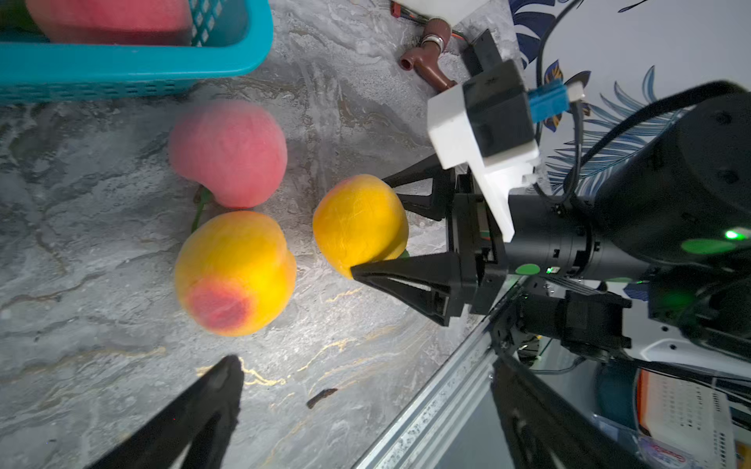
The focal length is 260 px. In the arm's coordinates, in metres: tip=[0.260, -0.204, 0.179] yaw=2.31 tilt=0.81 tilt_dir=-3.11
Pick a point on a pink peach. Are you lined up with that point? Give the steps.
Pink peach: pixel (227, 153)
Going straight down, the gripper lands at: (280, 313)
Offset right in the image ≈ -0.040 m
Offset up in the image ≈ 0.099 m
Image right, in the arm's axes = (cos(yaw), sin(yaw)) = (cos(2.31), sin(2.31)) = (-0.674, 0.739)
Image up, in the arm's axes = (-sin(yaw), cos(yaw)) = (-0.739, -0.674)
Move = offset right * image right + offset up * image up = -0.040 * (-0.674, 0.739) + 0.099 * (-0.739, -0.674) = (-0.046, -0.096) m
Goal = tip + move = (0.260, -0.204) + (-0.046, -0.096) = (0.214, -0.300) m
Length of the move = sqrt((-0.046)^2 + (-0.096)^2) = 0.106 m
Lined up (within 0.02 m)? 0.106 >= 0.02, so no
